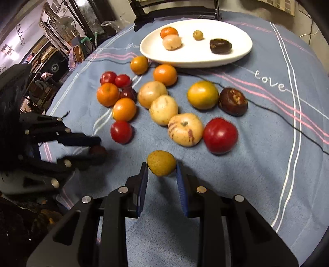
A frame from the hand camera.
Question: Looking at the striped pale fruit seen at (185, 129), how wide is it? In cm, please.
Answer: About 4.0 centimeters, judging by the image.

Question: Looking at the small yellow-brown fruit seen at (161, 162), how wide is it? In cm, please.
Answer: About 2.6 centimeters, judging by the image.

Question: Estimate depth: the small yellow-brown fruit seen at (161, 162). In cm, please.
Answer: Somewhere near 11.3 centimeters.

